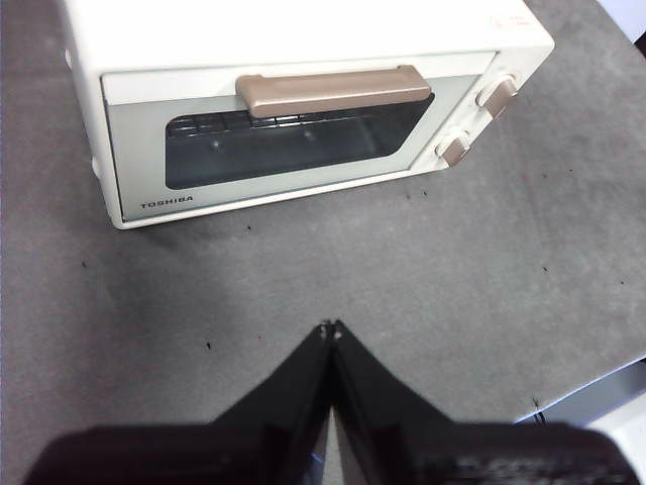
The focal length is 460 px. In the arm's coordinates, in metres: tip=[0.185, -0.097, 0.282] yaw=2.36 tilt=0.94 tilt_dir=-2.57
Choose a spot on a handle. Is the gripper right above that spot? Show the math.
Handle: at (288, 95)
Going straight down, the gripper lands at: (229, 465)
Gap right in the image ≈ -0.006 m, ignoring height (the point only appears right of the landing spot because of the viewpoint)
Gap up in the image ≈ 0.177 m
Image right, in the arm's axes = (cos(yaw), sin(yaw)) = (cos(2.36), sin(2.36)) = (-0.710, 0.704)
Image up, in the arm's axes = (-sin(yaw), cos(yaw)) = (-0.704, -0.710)
Move = gap right × image right + gap up × image up = -0.006 × (-0.710, 0.704) + 0.177 × (-0.704, -0.710) = (-0.120, -0.130) m
Target = tip + move = (0.185, -0.097) + (-0.120, -0.130) = (0.065, -0.227) m
Distance to move = √((-0.120)² + (-0.130)²) = 0.177 m
Lined up (within 0.02 m)? 0.177 ≥ 0.02, so no
